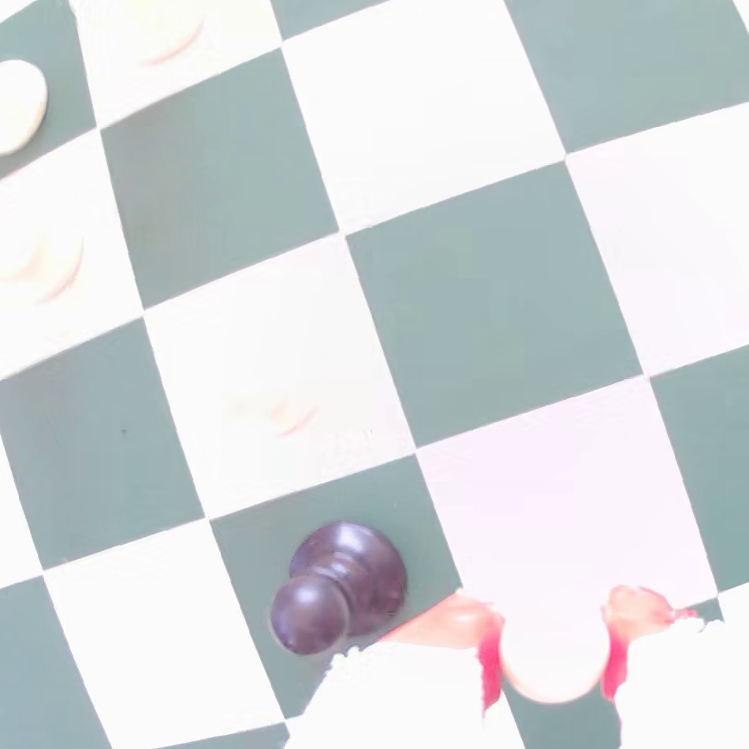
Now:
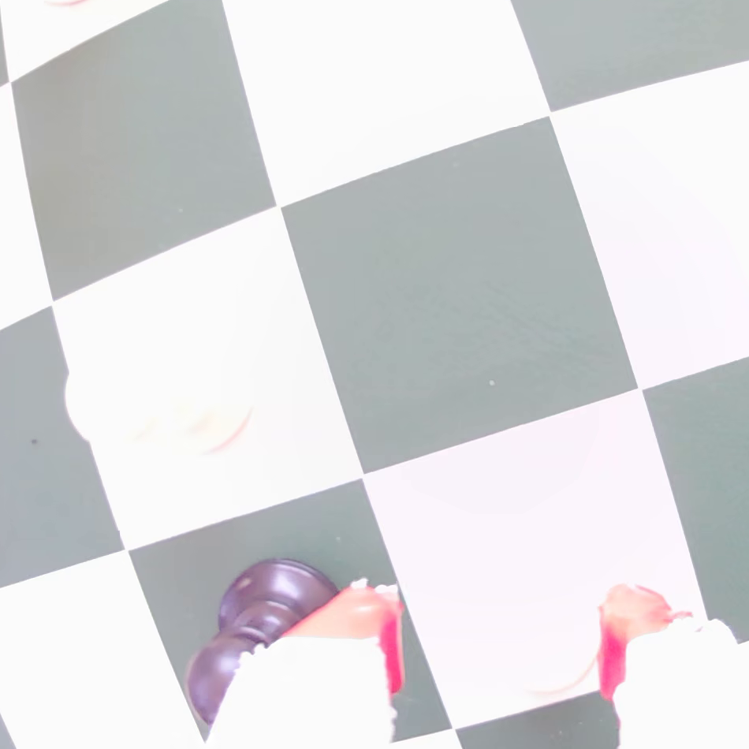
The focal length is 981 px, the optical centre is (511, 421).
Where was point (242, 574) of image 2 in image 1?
[311, 535]
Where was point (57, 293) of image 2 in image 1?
[147, 304]
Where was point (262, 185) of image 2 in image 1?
[327, 216]
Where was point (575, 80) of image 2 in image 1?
[583, 127]
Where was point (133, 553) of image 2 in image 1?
[213, 522]
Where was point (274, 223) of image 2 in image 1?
[338, 247]
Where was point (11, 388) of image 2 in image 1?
[104, 384]
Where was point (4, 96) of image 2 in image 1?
[93, 140]
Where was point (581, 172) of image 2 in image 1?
[593, 199]
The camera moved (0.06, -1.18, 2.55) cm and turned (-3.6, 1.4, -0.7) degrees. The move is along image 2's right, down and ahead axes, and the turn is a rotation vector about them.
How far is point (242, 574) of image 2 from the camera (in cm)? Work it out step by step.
In image 1: (311, 535)
Lens distortion: too large to triangulate
Depth by eye ~ 12.4 cm
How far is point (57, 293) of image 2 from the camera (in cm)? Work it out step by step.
In image 1: (147, 304)
Lens distortion: too large to triangulate
Depth by eye ~ 12.6 cm
